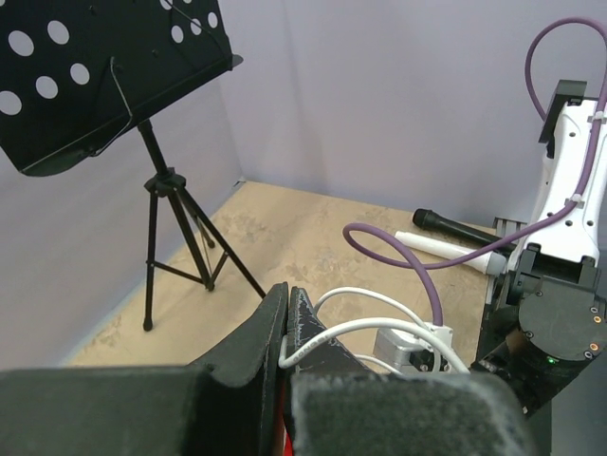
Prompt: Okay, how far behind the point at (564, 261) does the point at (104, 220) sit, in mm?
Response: 428

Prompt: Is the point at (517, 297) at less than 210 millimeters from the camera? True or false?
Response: False.

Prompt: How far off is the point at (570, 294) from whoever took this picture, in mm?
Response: 281

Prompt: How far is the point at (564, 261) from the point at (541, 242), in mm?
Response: 26

